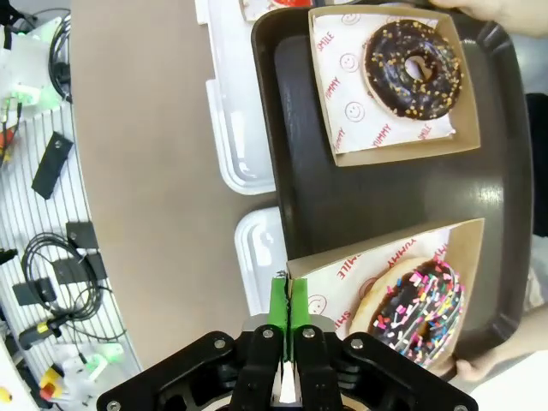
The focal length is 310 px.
> Report the depth value at the spot at (8,209). I need it in cm.
58.6 centimetres.
> So how far away from us is the spot at (410,48) in this picture? I need it in cm.
22.1 centimetres.
> When you look at this photo, can you tell me which of the two, the spot at (64,97) or the spot at (383,85), is positioned farther away from the camera that took it?
The spot at (64,97).
> Is the spot at (217,68) less than 90 centimetres from the camera?
Yes.
> Next, the distance between the spot at (410,48) and the spot at (123,211). I need it in cm.
46.3 centimetres.
